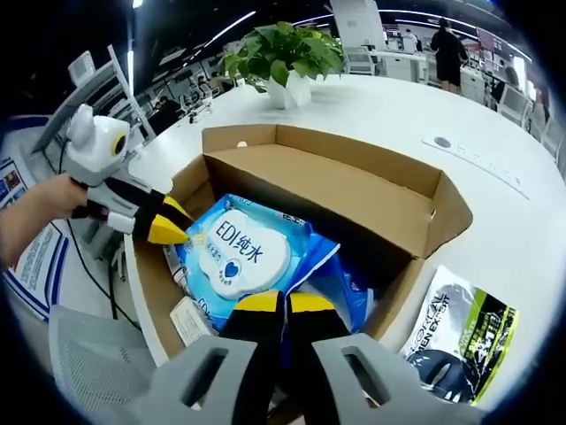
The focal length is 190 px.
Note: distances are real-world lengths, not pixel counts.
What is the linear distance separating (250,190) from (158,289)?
0.15 meters

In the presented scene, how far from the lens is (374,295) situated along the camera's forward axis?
4.55 inches

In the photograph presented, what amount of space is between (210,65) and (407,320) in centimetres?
712.2

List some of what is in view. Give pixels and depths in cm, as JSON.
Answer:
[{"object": "potted plant", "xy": [283, 62], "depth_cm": 36.4}]

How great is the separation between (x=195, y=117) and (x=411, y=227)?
111.4cm

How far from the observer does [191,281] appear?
0.17 meters

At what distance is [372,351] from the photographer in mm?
45

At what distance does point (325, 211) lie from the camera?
0.420ft

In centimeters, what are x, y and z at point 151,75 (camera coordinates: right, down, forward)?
(-423.5, -428.7, 365.8)

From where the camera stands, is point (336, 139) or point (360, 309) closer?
point (360, 309)

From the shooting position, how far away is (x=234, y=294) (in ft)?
0.44

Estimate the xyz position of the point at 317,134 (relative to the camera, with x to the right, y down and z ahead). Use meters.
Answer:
(0.055, -0.121, 0.280)

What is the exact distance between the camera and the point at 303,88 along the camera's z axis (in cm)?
50.7

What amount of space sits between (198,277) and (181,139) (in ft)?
2.59

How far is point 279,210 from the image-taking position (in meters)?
0.18

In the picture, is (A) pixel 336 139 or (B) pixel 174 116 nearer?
(A) pixel 336 139

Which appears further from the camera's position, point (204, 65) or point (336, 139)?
point (204, 65)

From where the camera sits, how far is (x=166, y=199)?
0.686 feet
